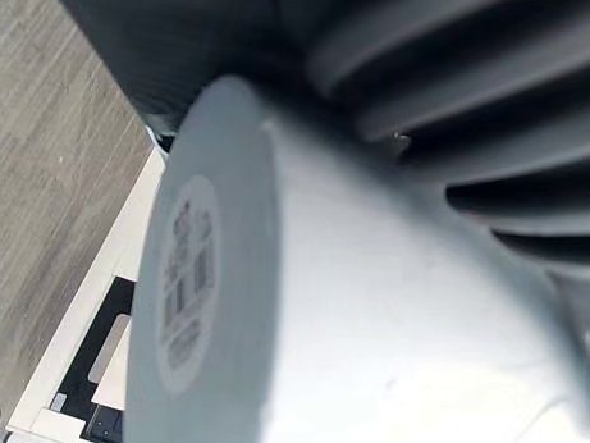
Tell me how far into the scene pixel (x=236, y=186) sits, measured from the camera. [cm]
About 6.9 cm from the camera.

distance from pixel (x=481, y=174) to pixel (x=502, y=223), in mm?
11 mm

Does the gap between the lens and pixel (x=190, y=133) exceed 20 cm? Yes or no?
no

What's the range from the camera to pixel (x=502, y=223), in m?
It's 0.063 m away.

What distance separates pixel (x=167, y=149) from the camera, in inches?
I'd estimate 4.2 in.

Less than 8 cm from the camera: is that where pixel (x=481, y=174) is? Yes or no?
yes

